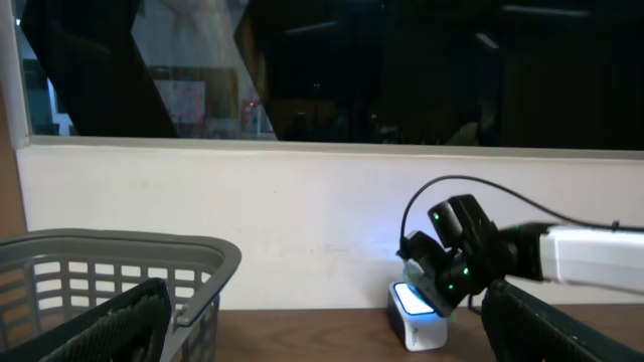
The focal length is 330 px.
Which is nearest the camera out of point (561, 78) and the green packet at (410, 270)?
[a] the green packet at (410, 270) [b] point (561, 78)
[a] the green packet at (410, 270)

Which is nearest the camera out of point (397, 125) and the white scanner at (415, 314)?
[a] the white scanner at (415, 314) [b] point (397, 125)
[a] the white scanner at (415, 314)

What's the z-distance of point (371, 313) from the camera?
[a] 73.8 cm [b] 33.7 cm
[a] 73.8 cm

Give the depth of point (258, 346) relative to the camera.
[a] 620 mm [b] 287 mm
[a] 620 mm

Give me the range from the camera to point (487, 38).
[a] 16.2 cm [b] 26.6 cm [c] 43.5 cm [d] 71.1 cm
[d] 71.1 cm

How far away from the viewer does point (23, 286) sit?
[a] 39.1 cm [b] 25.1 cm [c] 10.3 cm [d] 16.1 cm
[a] 39.1 cm

